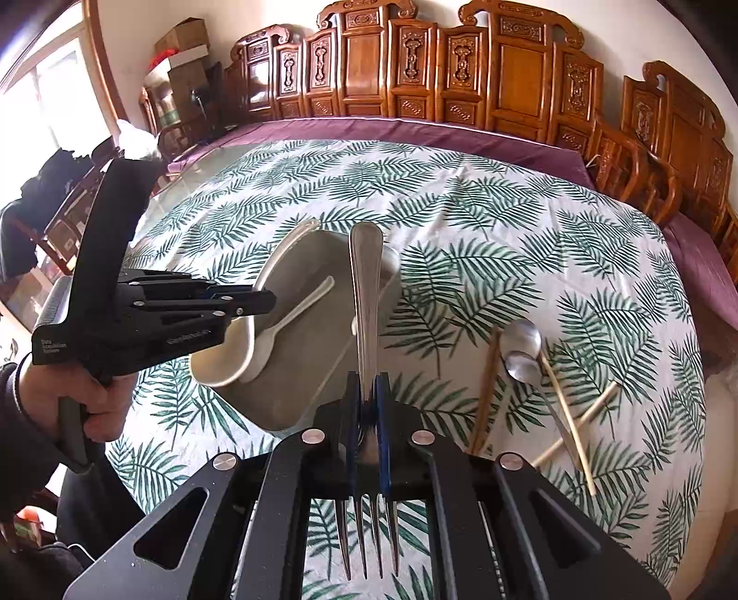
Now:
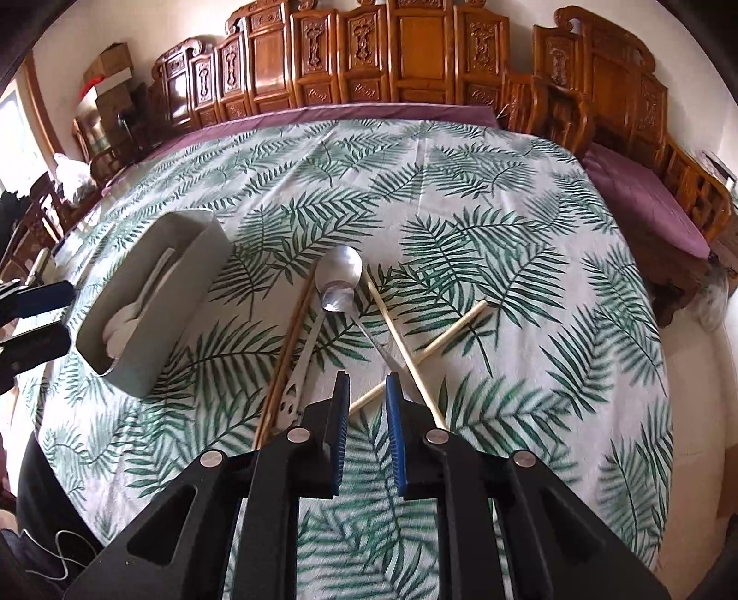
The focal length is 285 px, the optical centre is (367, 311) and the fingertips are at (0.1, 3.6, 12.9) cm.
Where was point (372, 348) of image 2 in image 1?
[548, 416]
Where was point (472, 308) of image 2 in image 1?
[607, 387]
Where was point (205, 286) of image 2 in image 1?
[380, 329]
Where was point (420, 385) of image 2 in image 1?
[579, 447]
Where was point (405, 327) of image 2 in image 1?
[568, 399]
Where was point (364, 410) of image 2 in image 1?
[540, 465]
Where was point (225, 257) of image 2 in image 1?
[396, 300]
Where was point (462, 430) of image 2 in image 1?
[595, 480]
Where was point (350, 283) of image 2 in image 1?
[532, 356]
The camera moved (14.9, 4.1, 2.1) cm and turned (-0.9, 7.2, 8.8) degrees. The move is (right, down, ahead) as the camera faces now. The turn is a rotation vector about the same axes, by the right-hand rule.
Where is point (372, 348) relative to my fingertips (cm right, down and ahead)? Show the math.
In image 1: (548, 416)
Lens distortion: too large to triangulate
Depth by eye ≈ 21.5 cm
Right of the camera = (x - centre x) * depth / focal length = (372 - 367) * 21.5 / 285 = 0.4 cm
Down from the camera = (y - centre y) * depth / focal length = (348 - 311) * 21.5 / 285 = 2.8 cm
From the fingertips = (right, down, depth) - fingertips = (0.4, 2.8, 21.5) - (0.1, 3.6, 12.9) = (0.3, -0.8, 8.6) cm
Would closing now pinch that exact spot? no
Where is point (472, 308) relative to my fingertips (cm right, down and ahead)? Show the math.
In image 1: (607, 387)
Lens distortion: too large to triangulate
Depth by eye ≈ 22.3 cm
Right of the camera ≈ 8.6 cm
Down from the camera ≈ -0.3 cm
From the fingertips = (right, down, depth) - fingertips = (8.6, -0.3, 22.3) - (0.1, 3.6, 12.9) = (8.5, -3.9, 9.4) cm
Would closing now pinch that exact spot? no
